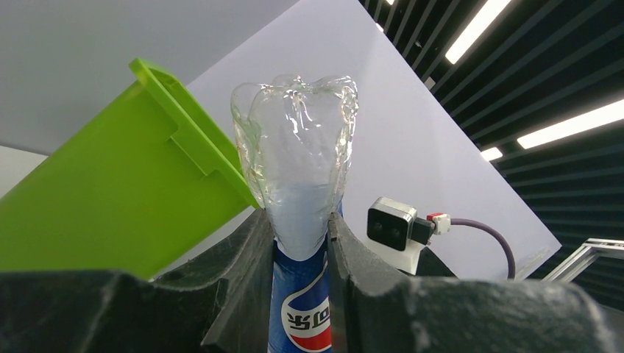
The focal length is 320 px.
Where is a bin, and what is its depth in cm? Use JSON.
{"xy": [137, 187], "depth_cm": 47.4}
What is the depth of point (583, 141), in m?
2.170
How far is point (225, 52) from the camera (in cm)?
92.6
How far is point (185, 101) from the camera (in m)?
0.698
